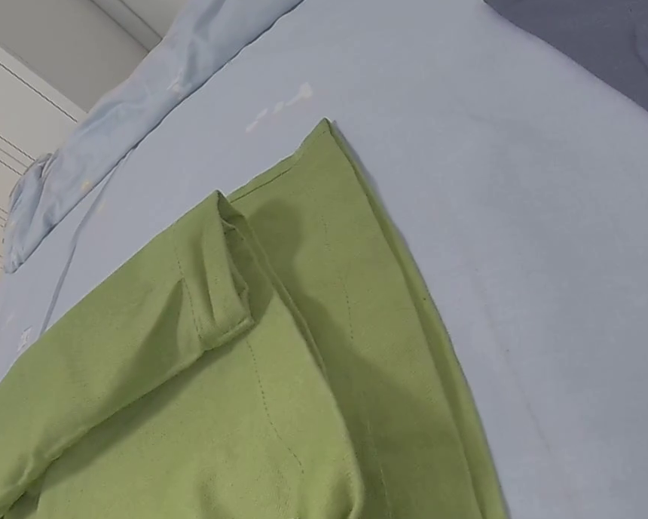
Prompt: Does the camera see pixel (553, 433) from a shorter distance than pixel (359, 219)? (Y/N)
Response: Y

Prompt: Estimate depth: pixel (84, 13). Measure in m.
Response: Around 1.161 metres

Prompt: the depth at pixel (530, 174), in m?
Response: Around 0.118 metres

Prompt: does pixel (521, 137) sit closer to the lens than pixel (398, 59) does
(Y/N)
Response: Y

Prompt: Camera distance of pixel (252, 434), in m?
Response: Around 0.106 metres

